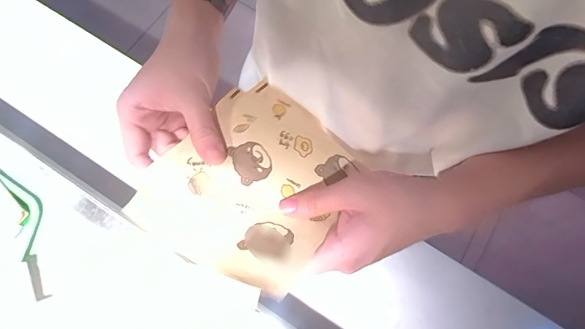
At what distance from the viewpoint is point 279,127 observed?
11.84 inches

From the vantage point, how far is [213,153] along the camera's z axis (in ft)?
0.86

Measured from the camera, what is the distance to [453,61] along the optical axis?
0.22 m

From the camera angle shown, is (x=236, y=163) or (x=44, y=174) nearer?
(x=236, y=163)

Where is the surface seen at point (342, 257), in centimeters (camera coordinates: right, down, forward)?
(3.4, 6.3, 24.1)

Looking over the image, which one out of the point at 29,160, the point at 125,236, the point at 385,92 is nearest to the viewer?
the point at 385,92

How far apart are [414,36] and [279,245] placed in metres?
0.17

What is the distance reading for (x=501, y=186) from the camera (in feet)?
0.82

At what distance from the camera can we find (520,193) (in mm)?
246

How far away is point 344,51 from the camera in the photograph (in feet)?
0.88

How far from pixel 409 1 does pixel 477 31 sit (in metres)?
0.04

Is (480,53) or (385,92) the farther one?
(385,92)

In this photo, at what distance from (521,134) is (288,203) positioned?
0.556 feet

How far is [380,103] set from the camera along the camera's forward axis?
11.31 inches

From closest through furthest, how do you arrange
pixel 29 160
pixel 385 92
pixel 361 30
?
pixel 361 30, pixel 385 92, pixel 29 160

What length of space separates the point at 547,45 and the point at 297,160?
179 millimetres

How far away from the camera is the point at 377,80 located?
0.27 metres

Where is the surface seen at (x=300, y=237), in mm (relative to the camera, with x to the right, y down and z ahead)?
(6, 54, 261)

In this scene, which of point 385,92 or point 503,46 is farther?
point 385,92

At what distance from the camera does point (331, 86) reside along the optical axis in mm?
304

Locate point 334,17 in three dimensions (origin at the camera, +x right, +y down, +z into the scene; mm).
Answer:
(30, -102, 245)

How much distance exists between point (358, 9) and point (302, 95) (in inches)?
4.52
